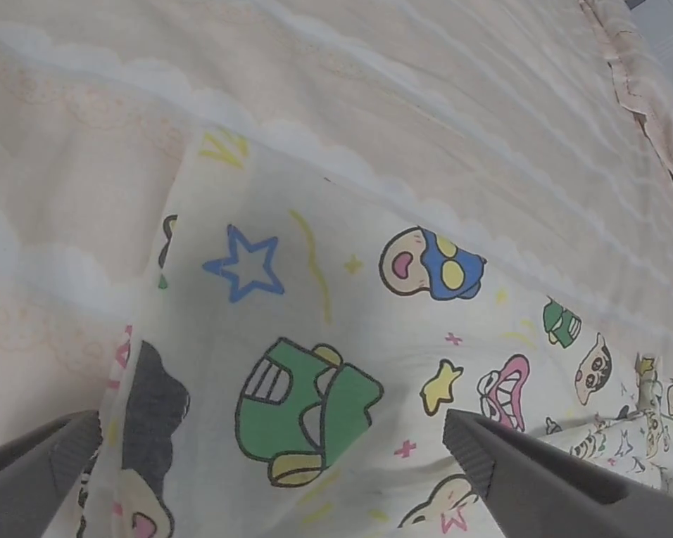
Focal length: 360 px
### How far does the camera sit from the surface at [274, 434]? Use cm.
It's about 10.7 centimetres away.

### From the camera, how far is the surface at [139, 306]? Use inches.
Depth: 3.9 inches.

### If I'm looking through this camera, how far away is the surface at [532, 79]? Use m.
That's 0.314 metres.

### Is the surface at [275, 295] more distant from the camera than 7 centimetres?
yes

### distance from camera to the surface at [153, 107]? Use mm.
About 112 millimetres from the camera.

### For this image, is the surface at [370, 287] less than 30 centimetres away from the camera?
yes

